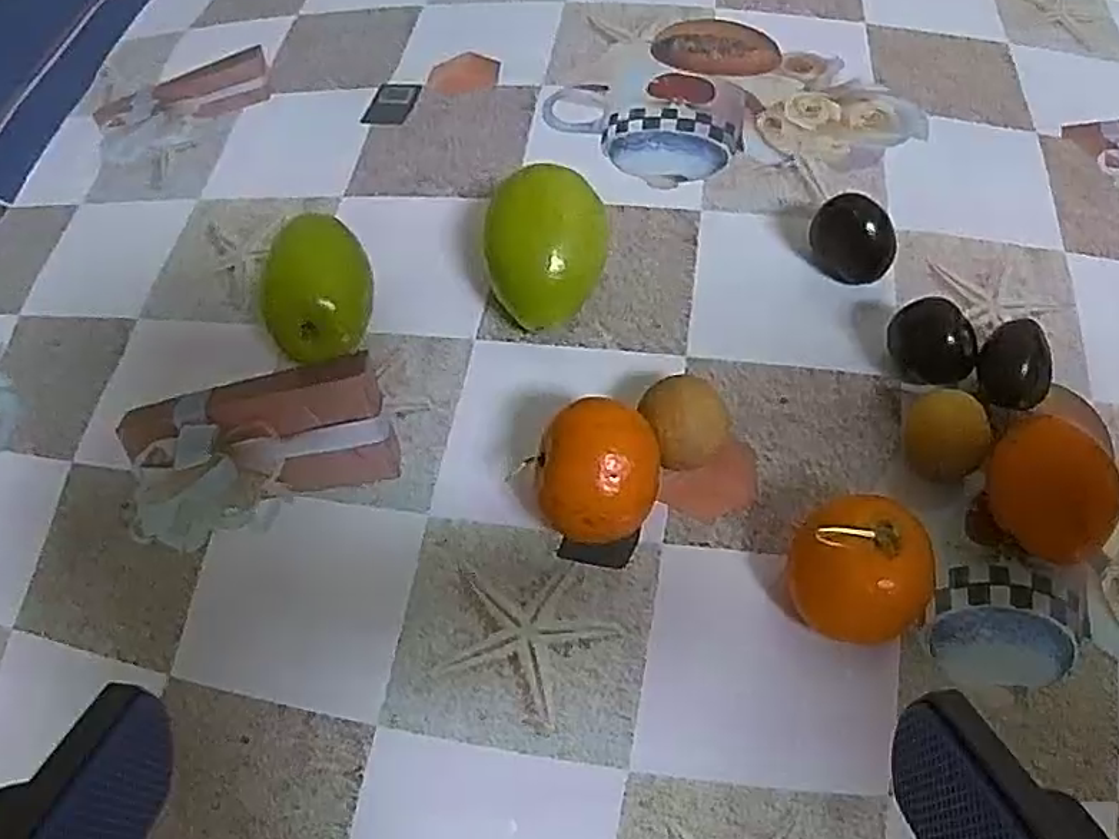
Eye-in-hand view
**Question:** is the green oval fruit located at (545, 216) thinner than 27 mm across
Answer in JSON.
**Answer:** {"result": false}

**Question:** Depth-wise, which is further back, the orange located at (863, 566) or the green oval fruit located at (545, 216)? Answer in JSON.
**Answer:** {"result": "green oval fruit"}

